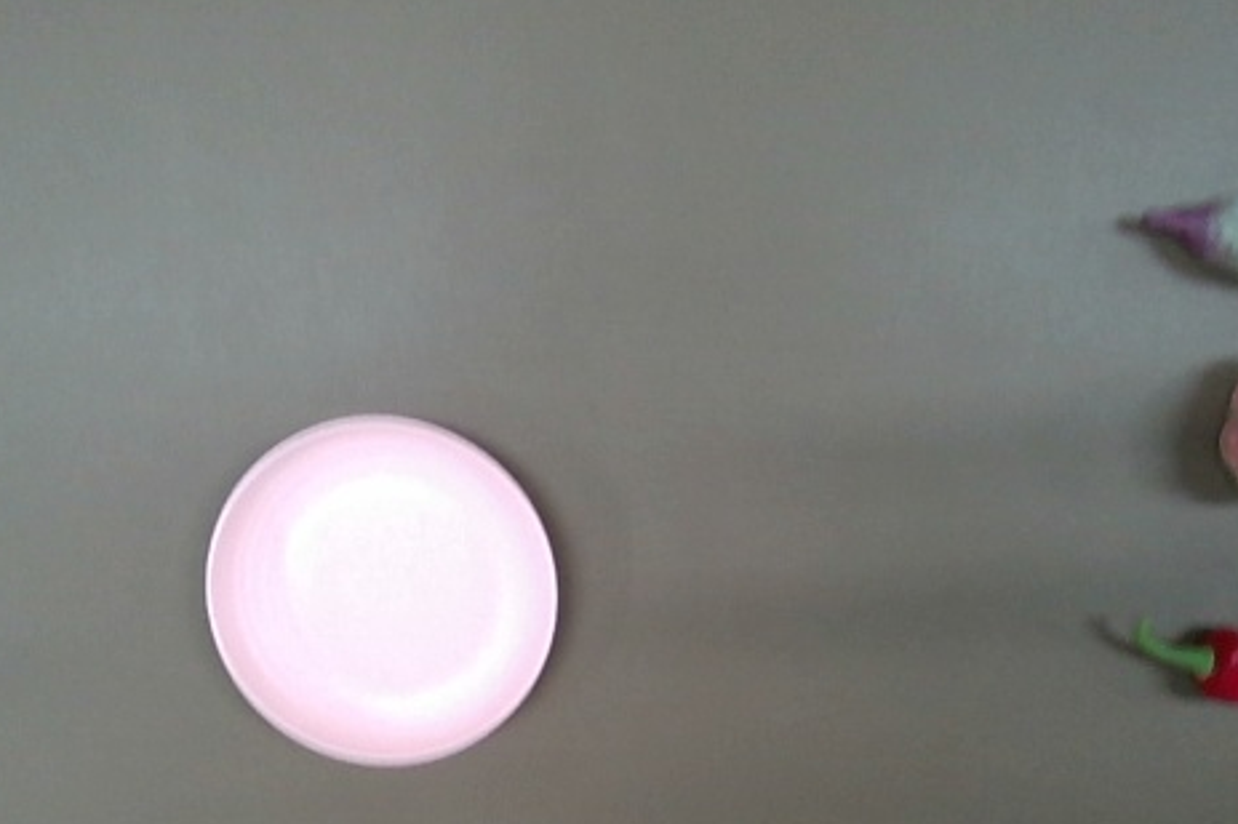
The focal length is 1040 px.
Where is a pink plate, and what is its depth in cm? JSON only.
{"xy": [382, 590], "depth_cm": 59.9}
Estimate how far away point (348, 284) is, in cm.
57.3
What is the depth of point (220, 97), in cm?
55.6
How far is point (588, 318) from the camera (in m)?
0.572
